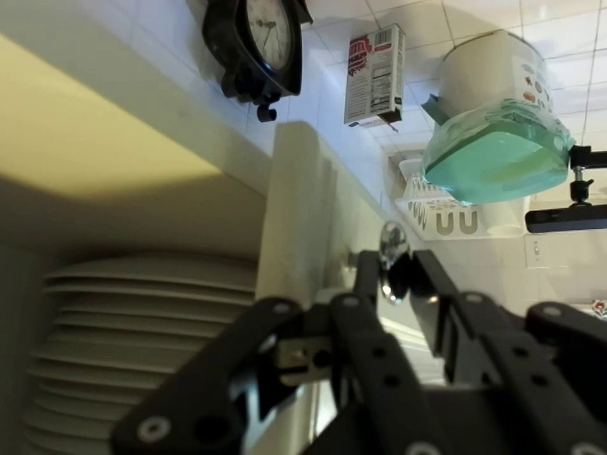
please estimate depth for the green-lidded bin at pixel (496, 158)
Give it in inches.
29.8 inches.
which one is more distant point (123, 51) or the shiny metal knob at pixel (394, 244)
The shiny metal knob at pixel (394, 244).
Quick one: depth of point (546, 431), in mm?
74 millimetres.
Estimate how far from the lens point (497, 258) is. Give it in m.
1.554 metres.
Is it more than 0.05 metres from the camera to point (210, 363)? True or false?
True.
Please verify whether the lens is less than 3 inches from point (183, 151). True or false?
False.
